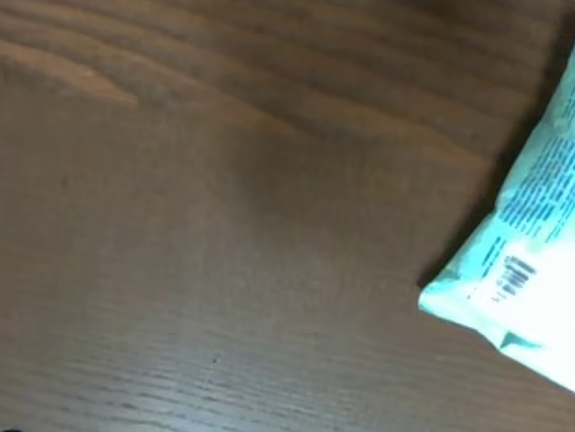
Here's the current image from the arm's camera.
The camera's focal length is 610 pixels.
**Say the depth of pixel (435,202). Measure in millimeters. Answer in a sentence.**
Pixel (435,202) is at a depth of 262 mm.

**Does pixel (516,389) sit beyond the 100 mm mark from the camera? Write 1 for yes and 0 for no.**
1

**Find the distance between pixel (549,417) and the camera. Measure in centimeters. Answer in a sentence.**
Pixel (549,417) is at a depth of 25.5 cm.

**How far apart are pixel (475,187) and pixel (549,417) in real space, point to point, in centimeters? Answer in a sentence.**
Pixel (475,187) and pixel (549,417) sit about 10.6 cm from each other.

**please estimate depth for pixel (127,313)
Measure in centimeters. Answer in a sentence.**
The camera sees pixel (127,313) at a depth of 26.2 cm.

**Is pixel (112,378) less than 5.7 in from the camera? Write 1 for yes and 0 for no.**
0

